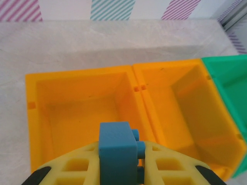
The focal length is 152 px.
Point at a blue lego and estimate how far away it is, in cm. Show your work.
Pixel: (117, 152)
Endpoints: (99, 153), (144, 153)
Size in the image = 144 - 99 = 45 px
True size ≈ 2.3 cm
Distance from the camera = focal length * true size / size in the image = 152 * 2.3 / 45 = 7.8 cm
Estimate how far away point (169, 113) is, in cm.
26.9
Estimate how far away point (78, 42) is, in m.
0.278
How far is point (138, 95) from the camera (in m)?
0.178
